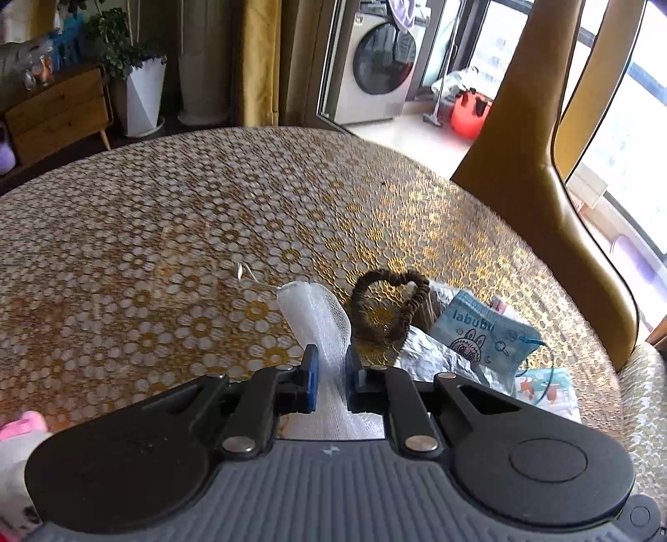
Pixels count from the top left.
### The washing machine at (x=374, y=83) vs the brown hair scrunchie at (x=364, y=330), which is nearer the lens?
the brown hair scrunchie

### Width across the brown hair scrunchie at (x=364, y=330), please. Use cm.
6.1 centimetres

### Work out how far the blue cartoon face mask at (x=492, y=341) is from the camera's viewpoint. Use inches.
9.0 inches

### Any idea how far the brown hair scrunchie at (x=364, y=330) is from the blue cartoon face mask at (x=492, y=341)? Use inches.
4.3 inches

